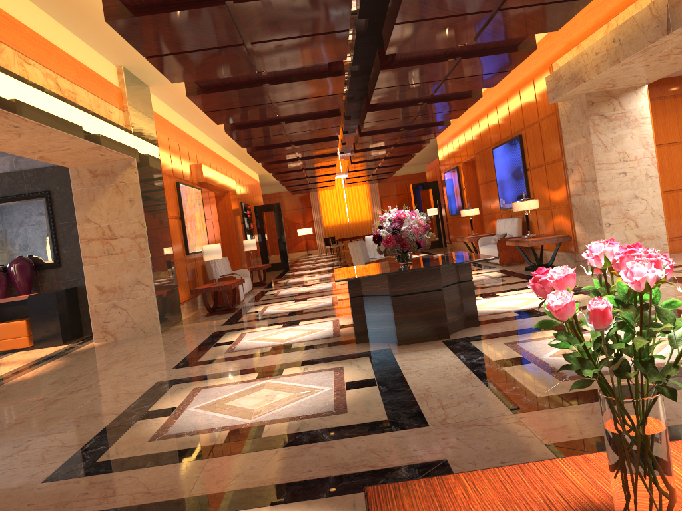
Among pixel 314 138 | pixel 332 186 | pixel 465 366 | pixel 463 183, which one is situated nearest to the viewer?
pixel 465 366

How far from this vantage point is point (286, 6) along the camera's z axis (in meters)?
5.33

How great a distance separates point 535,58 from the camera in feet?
34.8

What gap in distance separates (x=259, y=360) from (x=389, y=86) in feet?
16.0

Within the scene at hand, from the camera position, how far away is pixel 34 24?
256 inches

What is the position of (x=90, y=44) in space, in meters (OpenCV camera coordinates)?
(-3.40, -2.55, 8.00)

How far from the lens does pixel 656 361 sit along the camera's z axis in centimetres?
412

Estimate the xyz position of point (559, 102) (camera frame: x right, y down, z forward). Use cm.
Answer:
(347, -206, 938)

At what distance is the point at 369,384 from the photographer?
4559mm

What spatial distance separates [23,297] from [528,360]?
26.3 ft

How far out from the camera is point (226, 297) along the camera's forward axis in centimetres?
1036

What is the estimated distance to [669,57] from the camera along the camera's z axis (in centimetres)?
718

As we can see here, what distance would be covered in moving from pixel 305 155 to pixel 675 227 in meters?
8.90

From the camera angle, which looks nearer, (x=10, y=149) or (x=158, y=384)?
(x=158, y=384)

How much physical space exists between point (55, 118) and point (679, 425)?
20.9 ft

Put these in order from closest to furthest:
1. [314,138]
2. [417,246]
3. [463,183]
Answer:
1. [417,246]
2. [314,138]
3. [463,183]

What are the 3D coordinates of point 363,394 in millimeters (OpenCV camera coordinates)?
(164, 1193, 4332)

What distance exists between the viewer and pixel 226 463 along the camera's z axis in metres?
3.34

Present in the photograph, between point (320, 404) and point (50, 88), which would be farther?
point (50, 88)

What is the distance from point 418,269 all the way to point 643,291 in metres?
4.60

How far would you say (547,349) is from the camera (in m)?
4.87

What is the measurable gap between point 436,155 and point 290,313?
21401 mm

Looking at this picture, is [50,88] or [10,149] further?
[10,149]
